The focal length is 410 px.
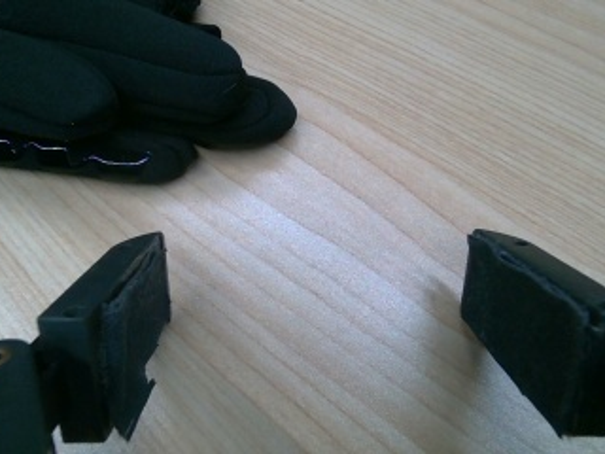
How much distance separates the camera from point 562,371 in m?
0.066

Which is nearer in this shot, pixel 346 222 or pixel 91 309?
pixel 91 309

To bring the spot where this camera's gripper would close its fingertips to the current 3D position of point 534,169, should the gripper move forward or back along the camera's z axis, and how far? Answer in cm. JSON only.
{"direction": "forward", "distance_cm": 2.0}

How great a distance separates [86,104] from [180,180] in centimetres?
3.2

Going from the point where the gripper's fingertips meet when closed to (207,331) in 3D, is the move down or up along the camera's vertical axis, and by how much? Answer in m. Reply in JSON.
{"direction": "down", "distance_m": 0.019}

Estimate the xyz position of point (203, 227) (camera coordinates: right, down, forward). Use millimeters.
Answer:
(-28, 0, 114)

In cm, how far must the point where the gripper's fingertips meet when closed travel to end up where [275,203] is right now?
1.9

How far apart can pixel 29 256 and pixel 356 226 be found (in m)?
0.090

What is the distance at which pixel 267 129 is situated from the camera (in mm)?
126

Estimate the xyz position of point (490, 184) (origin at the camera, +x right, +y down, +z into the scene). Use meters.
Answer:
(0.057, -0.013, 0.128)

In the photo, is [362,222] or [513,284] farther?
[362,222]

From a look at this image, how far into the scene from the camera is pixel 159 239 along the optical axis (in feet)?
0.281

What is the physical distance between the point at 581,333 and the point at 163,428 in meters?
0.082

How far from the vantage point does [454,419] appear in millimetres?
94

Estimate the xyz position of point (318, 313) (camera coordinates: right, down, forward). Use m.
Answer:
(0.004, 0.022, 0.104)

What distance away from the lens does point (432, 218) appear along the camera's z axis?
121 millimetres

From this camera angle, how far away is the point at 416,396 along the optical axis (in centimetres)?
9.6

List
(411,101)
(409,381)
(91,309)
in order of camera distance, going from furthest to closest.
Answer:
1. (411,101)
2. (409,381)
3. (91,309)

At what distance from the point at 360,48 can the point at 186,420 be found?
0.452 feet

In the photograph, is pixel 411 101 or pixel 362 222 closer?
pixel 362 222

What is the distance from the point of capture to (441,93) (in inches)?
5.78

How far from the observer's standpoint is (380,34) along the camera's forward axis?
0.528ft

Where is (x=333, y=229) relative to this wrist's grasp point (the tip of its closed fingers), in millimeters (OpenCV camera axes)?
(6, -6, 4)

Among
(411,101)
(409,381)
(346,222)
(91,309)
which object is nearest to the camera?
(91,309)

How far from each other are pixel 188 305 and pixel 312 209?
0.044 metres

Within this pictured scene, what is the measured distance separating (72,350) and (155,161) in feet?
0.234

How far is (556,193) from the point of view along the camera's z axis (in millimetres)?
128
